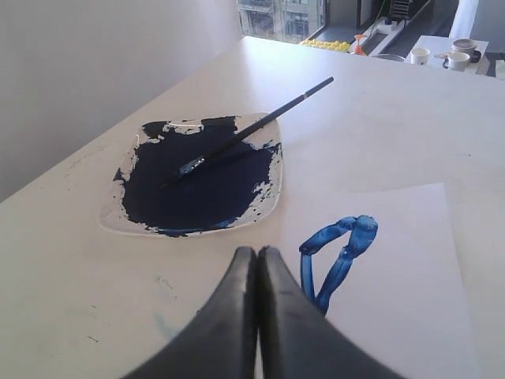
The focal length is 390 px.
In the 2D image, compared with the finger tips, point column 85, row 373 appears lower.
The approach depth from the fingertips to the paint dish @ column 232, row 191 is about 37 cm.
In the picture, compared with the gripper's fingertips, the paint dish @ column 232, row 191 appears higher.
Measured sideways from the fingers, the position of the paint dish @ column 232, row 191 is 3 cm left.
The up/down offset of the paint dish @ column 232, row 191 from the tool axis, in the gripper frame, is 13 cm down.
